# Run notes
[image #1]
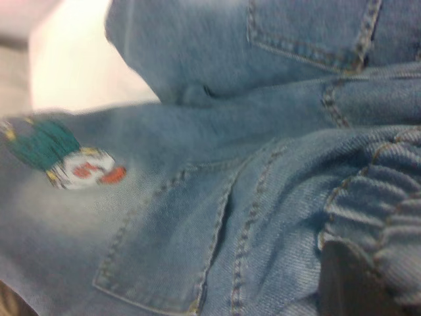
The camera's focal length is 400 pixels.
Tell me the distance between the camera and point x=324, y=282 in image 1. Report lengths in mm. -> 98 mm
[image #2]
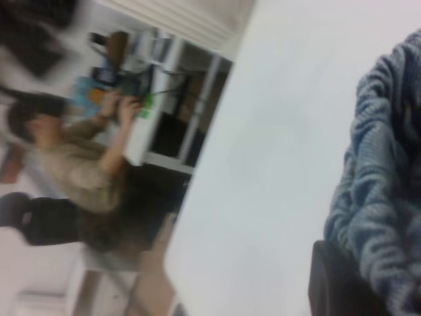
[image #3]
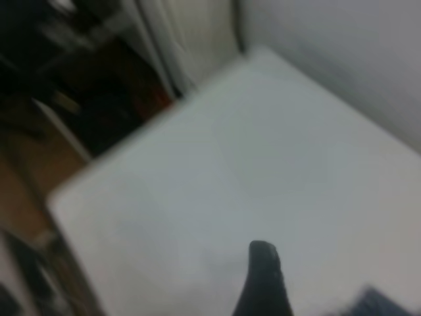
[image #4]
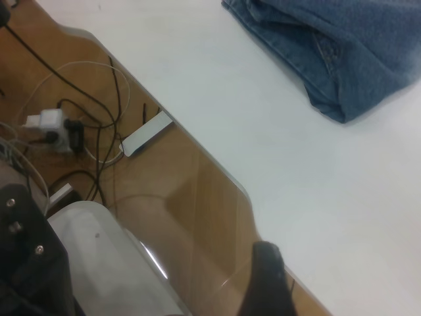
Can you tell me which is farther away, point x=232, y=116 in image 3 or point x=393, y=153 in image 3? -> point x=232, y=116 in image 3
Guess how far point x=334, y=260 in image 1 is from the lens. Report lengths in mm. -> 108 mm
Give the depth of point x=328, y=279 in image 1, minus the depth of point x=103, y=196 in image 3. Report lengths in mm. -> -740 mm
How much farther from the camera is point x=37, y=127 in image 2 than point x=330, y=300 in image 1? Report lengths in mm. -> 1789 mm
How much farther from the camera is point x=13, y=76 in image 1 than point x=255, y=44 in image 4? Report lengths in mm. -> 376 mm
